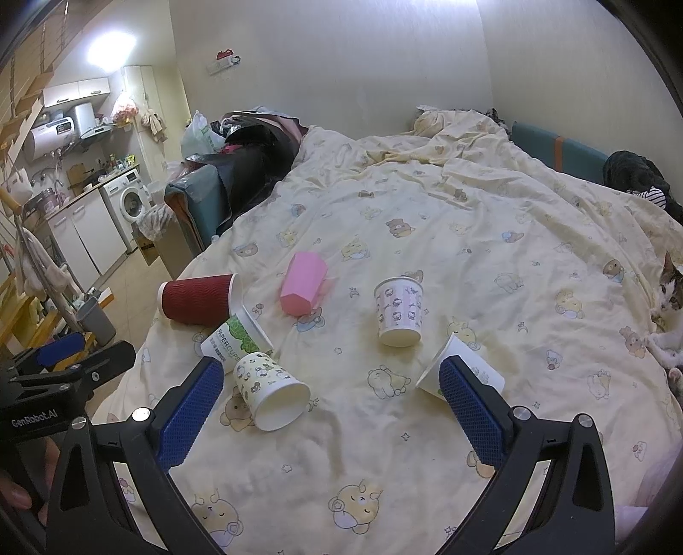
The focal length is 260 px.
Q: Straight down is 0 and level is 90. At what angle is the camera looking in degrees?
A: 52°
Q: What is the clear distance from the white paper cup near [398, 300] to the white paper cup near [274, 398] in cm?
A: 10.6 cm
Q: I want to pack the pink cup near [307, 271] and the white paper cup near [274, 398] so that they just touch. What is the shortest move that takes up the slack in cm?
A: 10.8 cm
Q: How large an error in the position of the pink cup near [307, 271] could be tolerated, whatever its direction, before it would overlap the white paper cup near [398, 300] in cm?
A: 9.0 cm
